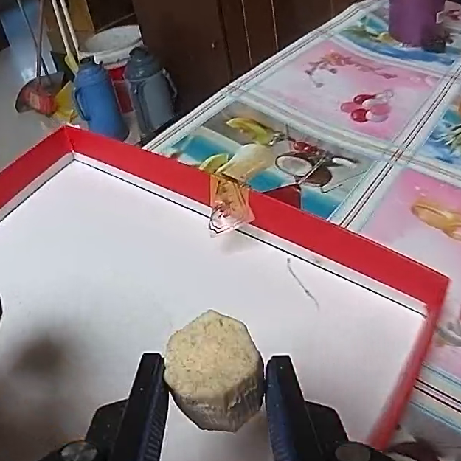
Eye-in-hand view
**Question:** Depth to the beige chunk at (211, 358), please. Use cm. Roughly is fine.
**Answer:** roughly 11 centimeters

